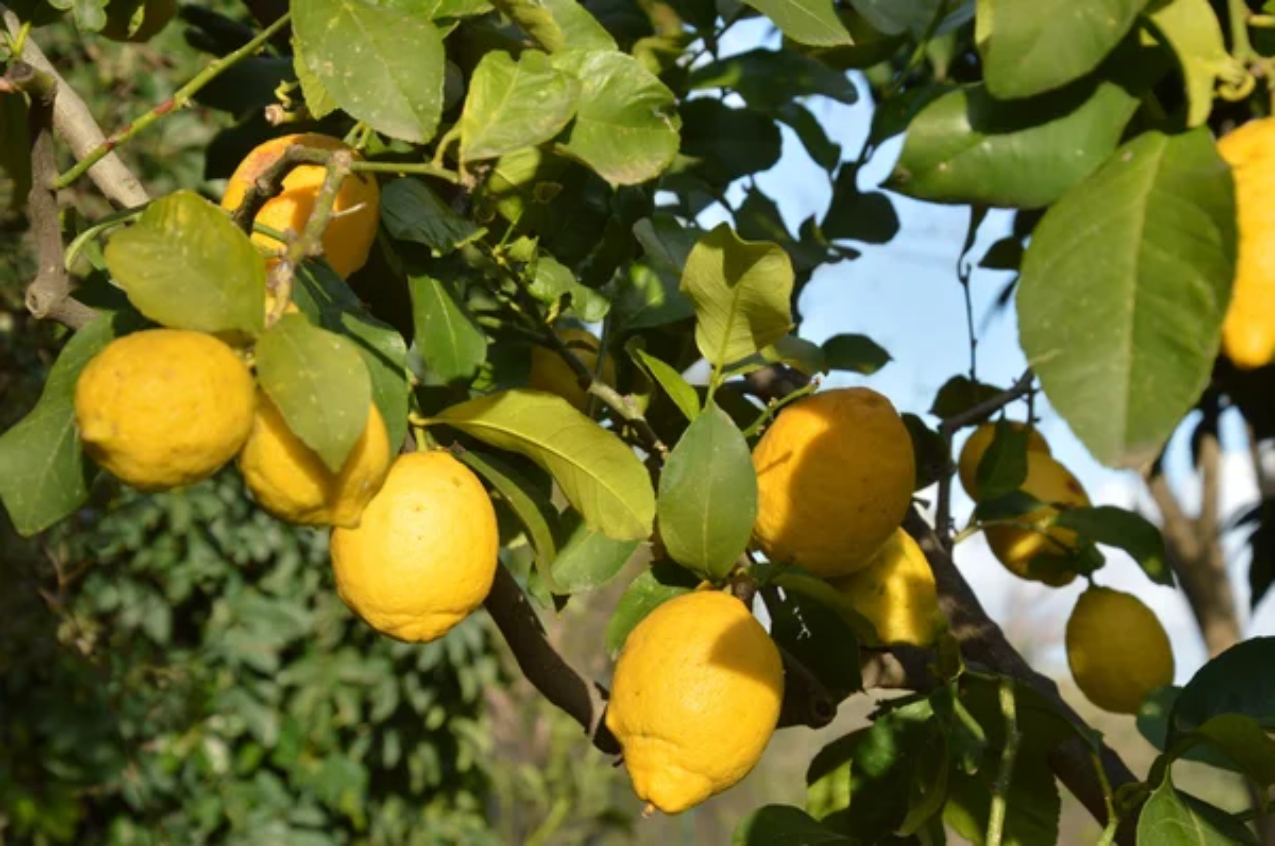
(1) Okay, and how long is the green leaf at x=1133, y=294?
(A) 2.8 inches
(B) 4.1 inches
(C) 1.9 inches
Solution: B
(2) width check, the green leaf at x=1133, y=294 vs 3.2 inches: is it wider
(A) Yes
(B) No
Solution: B
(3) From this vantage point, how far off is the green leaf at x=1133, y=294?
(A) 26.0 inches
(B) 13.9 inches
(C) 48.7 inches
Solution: A
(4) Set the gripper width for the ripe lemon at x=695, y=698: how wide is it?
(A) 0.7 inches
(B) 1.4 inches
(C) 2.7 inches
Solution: C
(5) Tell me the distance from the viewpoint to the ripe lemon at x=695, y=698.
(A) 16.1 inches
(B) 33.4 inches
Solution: B
